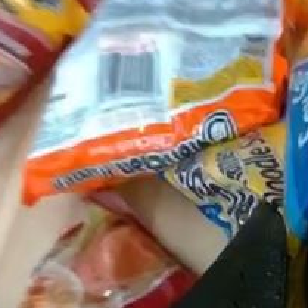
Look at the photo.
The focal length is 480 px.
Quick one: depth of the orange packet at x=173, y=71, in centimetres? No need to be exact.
19 centimetres.
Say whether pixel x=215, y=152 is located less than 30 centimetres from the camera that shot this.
Yes.
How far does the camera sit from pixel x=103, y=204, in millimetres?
220 millimetres.
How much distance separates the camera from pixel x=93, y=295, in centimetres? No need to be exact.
19 centimetres.
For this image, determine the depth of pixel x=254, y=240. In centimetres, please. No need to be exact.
8 centimetres.
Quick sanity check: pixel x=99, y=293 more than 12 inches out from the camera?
No.
